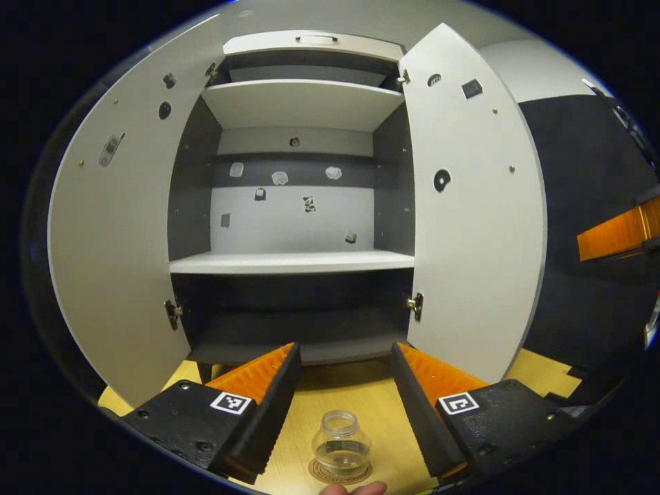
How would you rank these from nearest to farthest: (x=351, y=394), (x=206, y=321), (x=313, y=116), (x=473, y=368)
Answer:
1. (x=473, y=368)
2. (x=351, y=394)
3. (x=206, y=321)
4. (x=313, y=116)

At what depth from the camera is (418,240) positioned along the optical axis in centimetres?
38.0

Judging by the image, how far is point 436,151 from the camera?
30.3cm

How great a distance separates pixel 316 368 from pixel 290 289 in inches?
10.10

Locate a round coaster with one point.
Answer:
(358, 474)

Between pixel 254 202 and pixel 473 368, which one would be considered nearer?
pixel 473 368

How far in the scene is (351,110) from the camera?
492 millimetres

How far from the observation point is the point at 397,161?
483 mm

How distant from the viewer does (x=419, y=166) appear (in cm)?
36.1

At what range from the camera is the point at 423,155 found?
34.2 centimetres

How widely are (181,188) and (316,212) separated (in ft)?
1.24

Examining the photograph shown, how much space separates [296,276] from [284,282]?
0.126 ft

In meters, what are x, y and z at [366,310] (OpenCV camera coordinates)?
(0.099, 0.197, 0.576)

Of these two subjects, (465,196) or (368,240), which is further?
(368,240)

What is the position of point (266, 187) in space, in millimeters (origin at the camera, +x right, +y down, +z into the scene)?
(-183, -194, 589)

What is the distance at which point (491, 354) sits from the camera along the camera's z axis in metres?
0.19

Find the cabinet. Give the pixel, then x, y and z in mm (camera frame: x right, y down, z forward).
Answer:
(293,262), at (-59, 28, 349)

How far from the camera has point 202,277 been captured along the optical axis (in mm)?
474

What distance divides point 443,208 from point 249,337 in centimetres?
46.8
